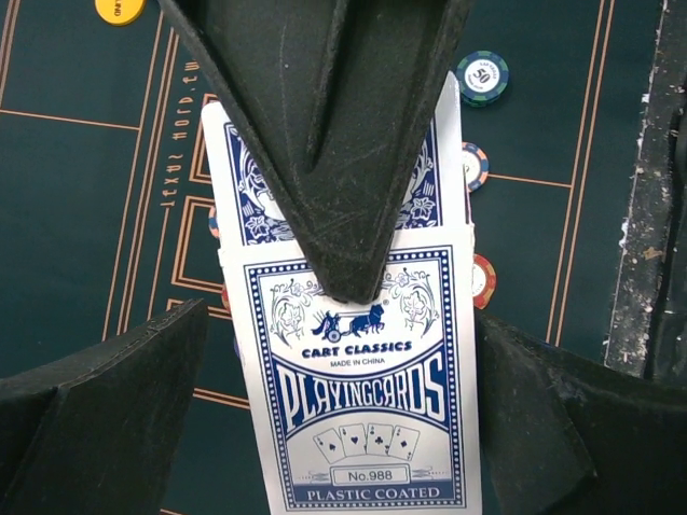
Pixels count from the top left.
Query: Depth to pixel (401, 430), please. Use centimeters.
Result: The camera is 12.0 cm from pixel (401, 430).
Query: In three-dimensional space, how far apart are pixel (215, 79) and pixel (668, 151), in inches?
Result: 14.7 in
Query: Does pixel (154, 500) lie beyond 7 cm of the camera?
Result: yep
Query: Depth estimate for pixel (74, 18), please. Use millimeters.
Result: Approximately 388 mm.
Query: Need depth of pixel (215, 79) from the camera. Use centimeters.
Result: Depth: 9.1 cm.
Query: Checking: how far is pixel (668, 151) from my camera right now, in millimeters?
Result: It's roughly 333 mm from the lens.
